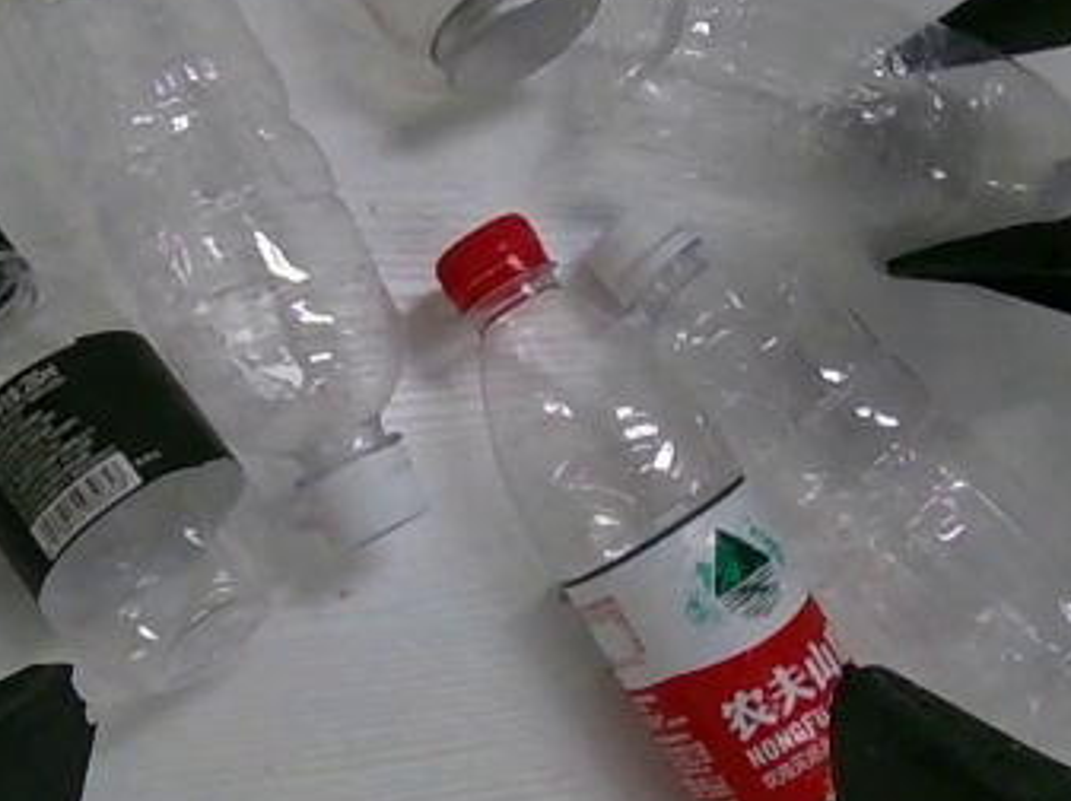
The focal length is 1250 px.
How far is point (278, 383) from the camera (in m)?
0.333
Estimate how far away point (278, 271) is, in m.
0.334
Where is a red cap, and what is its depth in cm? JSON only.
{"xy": [503, 249], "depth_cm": 35.8}
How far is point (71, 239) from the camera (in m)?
0.361
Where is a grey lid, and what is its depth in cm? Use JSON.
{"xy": [538, 4], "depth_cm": 36.0}
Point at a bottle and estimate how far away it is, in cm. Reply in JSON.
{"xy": [227, 227], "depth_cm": 33.2}
